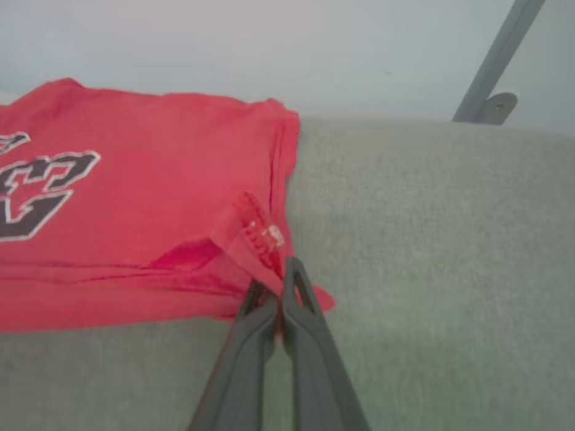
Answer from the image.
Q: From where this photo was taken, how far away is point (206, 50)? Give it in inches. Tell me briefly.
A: Approximately 13.9 in.
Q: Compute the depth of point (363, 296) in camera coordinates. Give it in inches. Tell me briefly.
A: Somewhere near 6.8 in.
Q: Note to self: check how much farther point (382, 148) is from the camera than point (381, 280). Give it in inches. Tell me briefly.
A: I'd say 2.6 in.
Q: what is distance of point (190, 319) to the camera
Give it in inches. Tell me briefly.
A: Estimated at 6.1 in.
